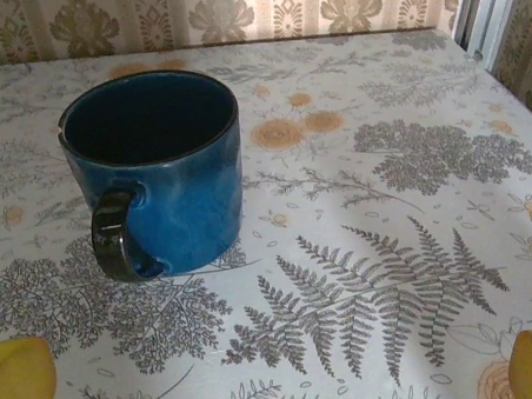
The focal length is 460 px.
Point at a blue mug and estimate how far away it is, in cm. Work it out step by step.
Position in the image: (148, 139)
Edge pixels: (138, 73), (178, 273)
Apparent size = √((178 - 138)² + (273 - 73)²) = 204 px
Real size ≈ 11.4 cm
Distance from the camera = focal length · real size / apparent size = 460 · 11.4 / 204 = 25.7 cm
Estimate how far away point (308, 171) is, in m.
0.329
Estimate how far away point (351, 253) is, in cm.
27.1
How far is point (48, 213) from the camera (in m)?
0.301
